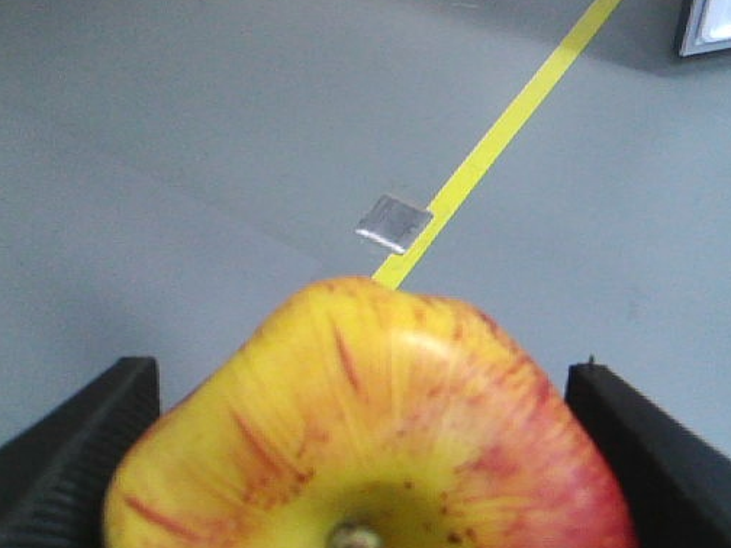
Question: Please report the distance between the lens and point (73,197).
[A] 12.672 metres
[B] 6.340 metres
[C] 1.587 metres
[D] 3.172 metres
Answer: [C]

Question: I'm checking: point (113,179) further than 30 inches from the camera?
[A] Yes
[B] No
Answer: [A]

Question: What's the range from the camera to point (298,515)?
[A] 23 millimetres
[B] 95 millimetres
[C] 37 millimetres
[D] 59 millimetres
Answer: [B]

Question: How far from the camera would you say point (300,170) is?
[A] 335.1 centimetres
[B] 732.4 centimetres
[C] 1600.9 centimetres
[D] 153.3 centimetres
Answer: [D]

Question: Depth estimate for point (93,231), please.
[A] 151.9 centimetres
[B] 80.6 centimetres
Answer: [A]

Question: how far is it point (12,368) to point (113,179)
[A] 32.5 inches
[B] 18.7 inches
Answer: [B]

